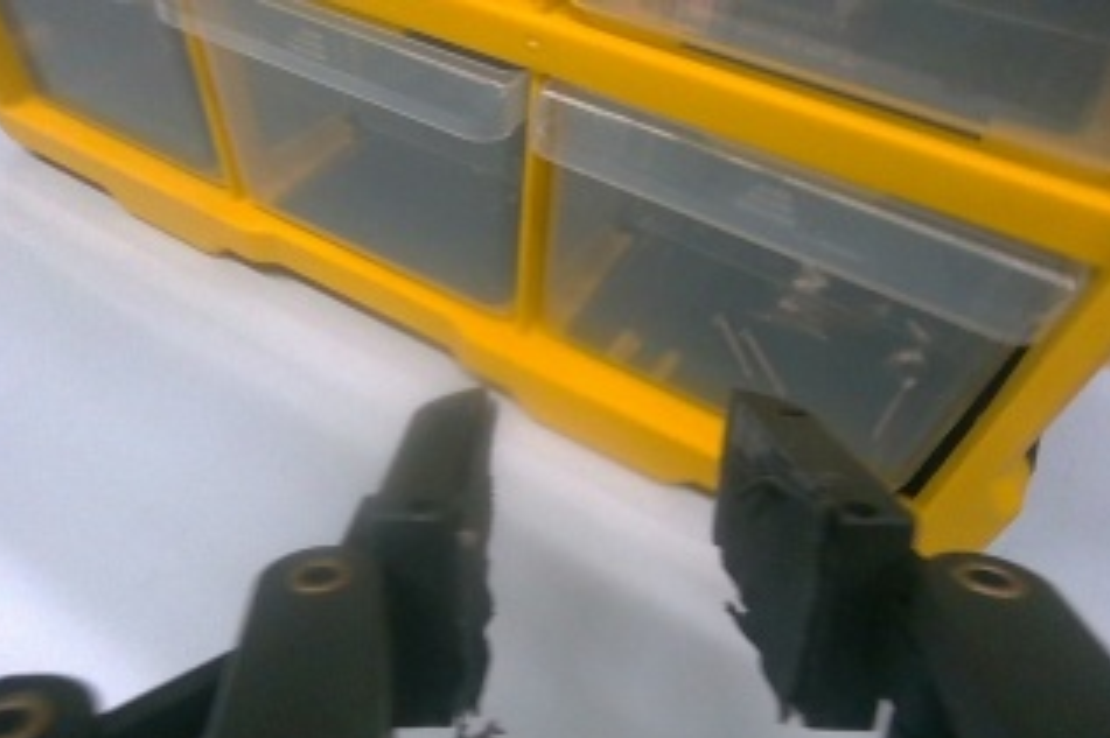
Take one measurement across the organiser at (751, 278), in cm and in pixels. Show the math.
Real size ≈ 10.9 cm
Opposite edges: (554, 222), (993, 377)
Size in the image = √((993 − 554)² + (377 − 222)²) = 466 px
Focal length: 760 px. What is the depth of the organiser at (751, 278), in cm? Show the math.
Depth = focal length × real size / size in the image = 760 × 10.9 / 466 = 17.8 cm
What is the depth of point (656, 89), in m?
0.158
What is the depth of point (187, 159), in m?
0.274
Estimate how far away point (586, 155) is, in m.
0.174
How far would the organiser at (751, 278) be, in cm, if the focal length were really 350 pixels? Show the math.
Depth = focal length × real size / size in the image = 350 × 10.9 / 466 = 8.2 cm
